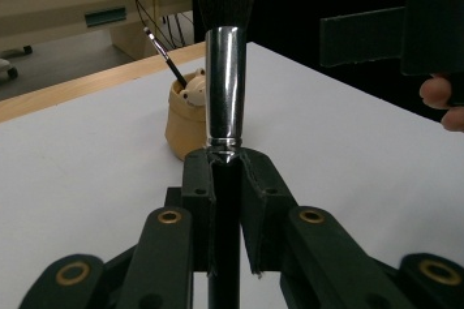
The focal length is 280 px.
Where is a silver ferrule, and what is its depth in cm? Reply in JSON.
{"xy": [224, 38], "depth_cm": 8.0}
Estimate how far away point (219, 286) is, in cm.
8.8
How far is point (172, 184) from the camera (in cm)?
29.4
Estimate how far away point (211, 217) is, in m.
0.07
